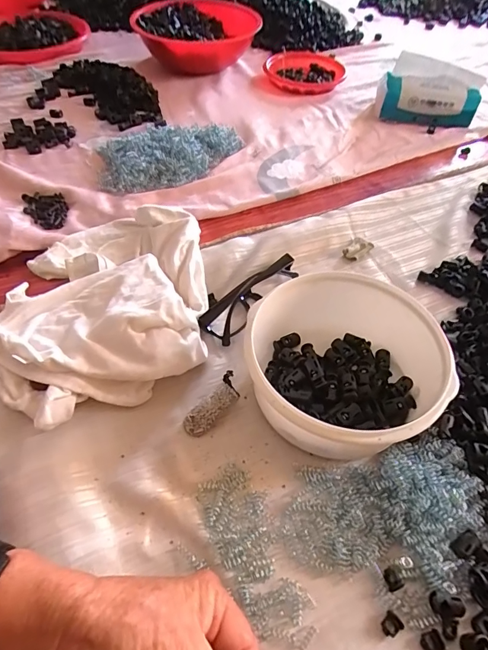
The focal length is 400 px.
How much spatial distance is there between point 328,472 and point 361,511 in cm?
3.7

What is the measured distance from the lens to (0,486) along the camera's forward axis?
1.015 ft

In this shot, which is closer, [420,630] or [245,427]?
[420,630]

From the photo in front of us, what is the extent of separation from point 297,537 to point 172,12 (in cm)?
117.6

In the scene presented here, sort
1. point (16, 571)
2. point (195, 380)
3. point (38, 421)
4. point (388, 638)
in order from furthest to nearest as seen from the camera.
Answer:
point (195, 380) → point (38, 421) → point (388, 638) → point (16, 571)

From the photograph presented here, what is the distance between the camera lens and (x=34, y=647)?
19.8 centimetres

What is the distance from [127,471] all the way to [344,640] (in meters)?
0.197

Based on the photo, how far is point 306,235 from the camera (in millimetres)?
486

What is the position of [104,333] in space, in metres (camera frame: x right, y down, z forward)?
(-0.127, 0.008, 0.358)

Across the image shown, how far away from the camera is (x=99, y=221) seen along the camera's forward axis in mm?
535

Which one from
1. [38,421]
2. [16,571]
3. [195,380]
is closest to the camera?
[16,571]

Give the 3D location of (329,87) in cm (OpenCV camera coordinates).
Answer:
(16.8, -46.9, 81.1)

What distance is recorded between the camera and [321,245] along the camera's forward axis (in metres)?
0.492

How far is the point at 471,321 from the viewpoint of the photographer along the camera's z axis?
413 millimetres

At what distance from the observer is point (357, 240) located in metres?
0.502

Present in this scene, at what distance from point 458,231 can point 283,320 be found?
0.288 m

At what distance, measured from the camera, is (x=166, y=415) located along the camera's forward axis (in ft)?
1.169

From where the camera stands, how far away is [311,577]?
11.05 inches

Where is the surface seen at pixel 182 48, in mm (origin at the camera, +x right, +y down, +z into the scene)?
(-133, -600, 884)

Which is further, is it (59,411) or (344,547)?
(59,411)

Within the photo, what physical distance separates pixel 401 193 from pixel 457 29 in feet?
2.536

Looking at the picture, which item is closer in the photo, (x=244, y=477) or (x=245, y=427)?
(x=244, y=477)
